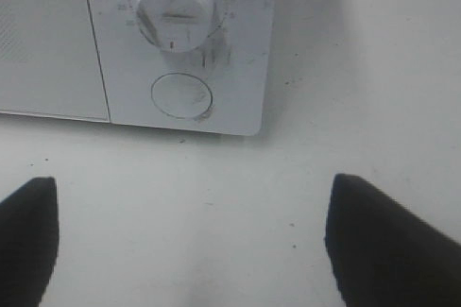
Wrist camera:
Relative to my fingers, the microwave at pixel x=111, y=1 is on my left.
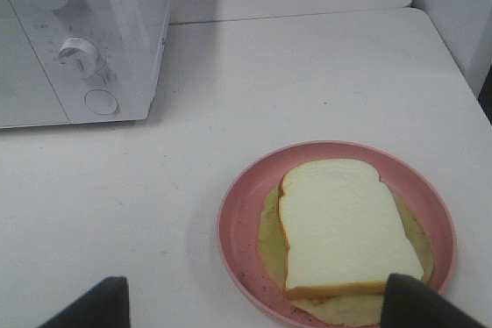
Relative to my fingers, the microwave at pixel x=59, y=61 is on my left.
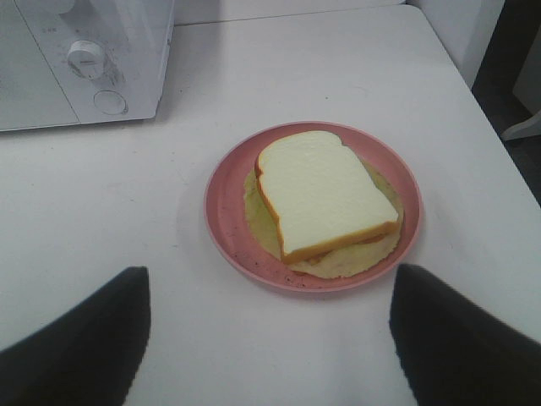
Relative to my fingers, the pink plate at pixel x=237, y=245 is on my left.
